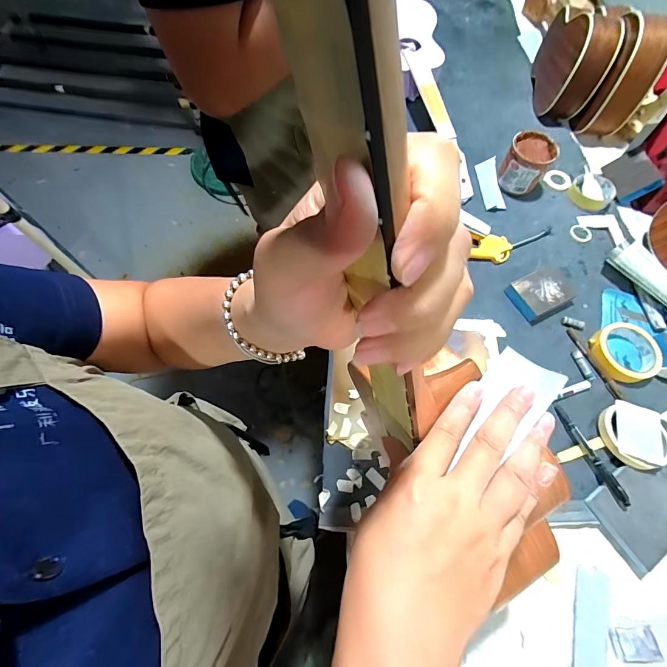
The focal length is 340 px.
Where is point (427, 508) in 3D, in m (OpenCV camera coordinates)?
(0.047, 0.087, 0.171)

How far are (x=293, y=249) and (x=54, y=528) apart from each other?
0.16 m

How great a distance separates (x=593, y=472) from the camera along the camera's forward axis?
48.4 centimetres

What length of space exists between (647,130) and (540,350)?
19.71 inches

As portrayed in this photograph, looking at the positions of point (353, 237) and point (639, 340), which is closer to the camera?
point (353, 237)

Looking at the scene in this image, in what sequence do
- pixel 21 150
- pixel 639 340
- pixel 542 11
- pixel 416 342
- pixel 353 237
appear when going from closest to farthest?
pixel 353 237 < pixel 416 342 < pixel 639 340 < pixel 542 11 < pixel 21 150

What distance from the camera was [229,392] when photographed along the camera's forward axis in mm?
1263

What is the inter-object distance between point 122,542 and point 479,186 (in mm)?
768

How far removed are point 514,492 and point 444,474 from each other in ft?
0.12

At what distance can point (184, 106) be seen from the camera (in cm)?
174.4

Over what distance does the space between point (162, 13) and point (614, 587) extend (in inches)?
32.90

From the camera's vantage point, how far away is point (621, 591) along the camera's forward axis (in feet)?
1.45

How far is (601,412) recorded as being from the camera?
521 millimetres

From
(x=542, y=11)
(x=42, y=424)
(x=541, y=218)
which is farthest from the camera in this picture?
(x=542, y=11)

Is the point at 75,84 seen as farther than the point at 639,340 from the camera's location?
Yes

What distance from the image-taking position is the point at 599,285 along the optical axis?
0.62 meters

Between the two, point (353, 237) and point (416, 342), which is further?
point (416, 342)

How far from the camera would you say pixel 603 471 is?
1.567 feet

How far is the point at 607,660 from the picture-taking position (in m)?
0.41

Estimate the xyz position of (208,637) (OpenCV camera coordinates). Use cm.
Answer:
(-6.7, 16.3, 18.5)

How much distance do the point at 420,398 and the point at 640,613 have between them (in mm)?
512

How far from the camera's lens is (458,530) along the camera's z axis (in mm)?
167

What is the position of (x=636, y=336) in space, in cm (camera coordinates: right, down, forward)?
(50.1, 0.6, 56.8)
